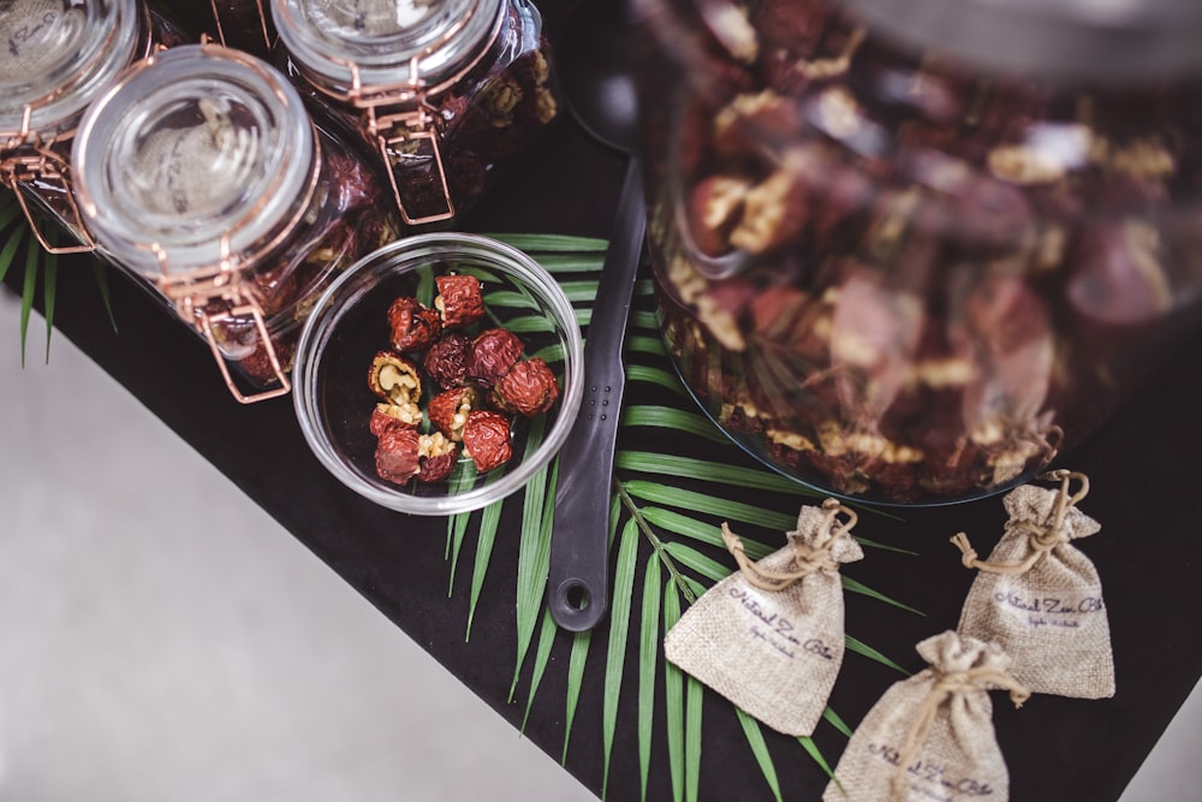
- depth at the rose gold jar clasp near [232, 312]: 20.1 inches
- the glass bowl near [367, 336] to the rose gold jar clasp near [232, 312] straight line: 3.1 inches
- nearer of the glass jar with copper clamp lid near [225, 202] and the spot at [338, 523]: The glass jar with copper clamp lid near [225, 202]
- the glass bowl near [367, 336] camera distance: 22.9 inches
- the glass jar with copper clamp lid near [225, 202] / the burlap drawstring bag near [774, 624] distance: 9.7 inches
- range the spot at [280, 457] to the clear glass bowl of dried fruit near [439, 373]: 3.0 inches
